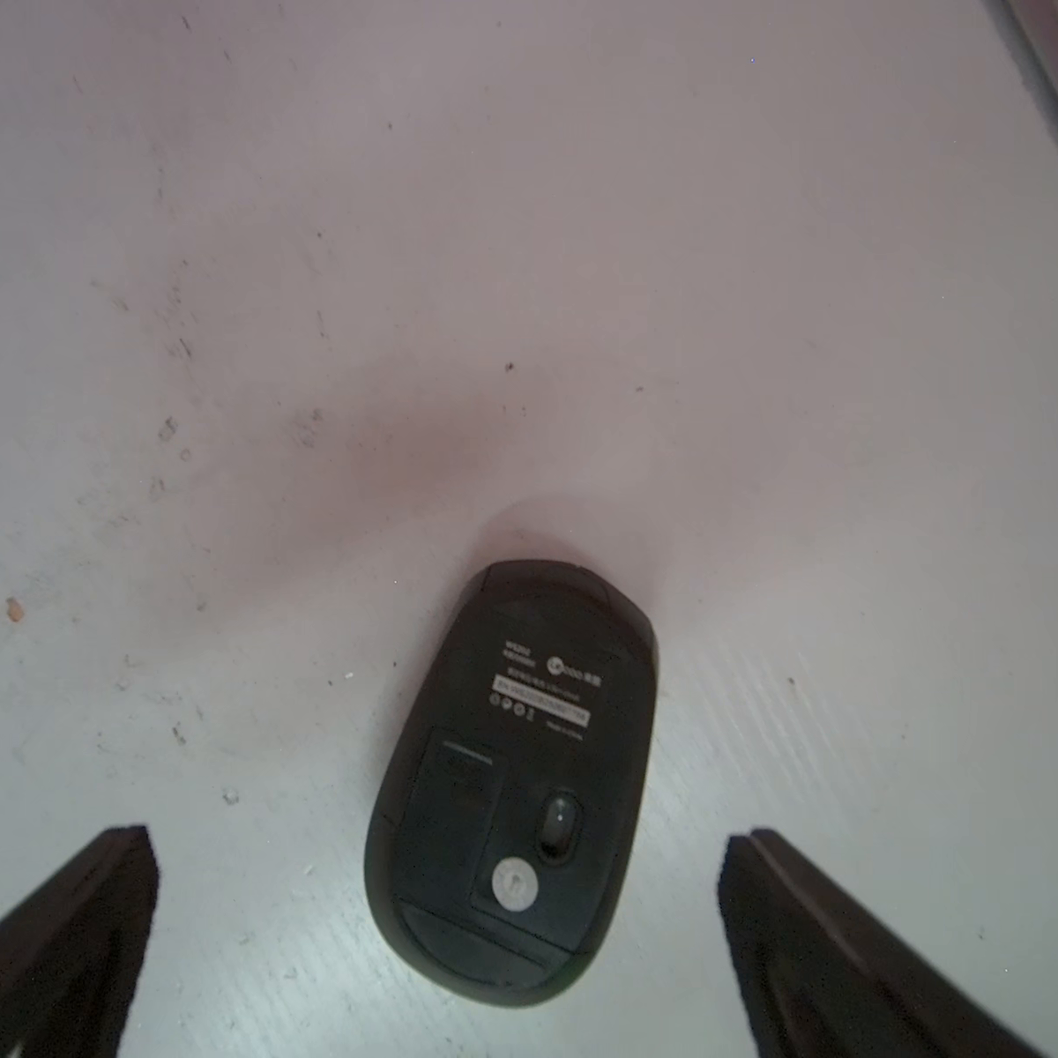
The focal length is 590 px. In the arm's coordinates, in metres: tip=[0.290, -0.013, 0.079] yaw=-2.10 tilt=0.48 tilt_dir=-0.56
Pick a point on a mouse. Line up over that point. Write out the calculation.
Mouse: pixel (511, 786)
Where the gripper would land: (450, 763)
Gap right in the image: about 0.014 m
Gap up in the image: about -0.004 m
Image right, in the arm's axes = (cos(yaw), sin(yaw)) = (cos(-2.10), sin(-2.10)) = (-0.505, -0.863)
Image up, in the arm's axes = (-sin(yaw), cos(yaw)) = (0.863, -0.505)
Move = gap right * image right + gap up * image up = 0.014 * (-0.505, -0.863) + (-0.004) * (0.863, -0.505) = (-0.011, -0.010) m
Goal = tip + move = (0.290, -0.013) + (-0.011, -0.010) = (0.279, -0.023) m
Length of the move = sqrt((-0.011)^2 + (-0.010)^2) = 0.015 m
Lined up before the move (within 0.02 m)? 0.015 < 0.02, so yes
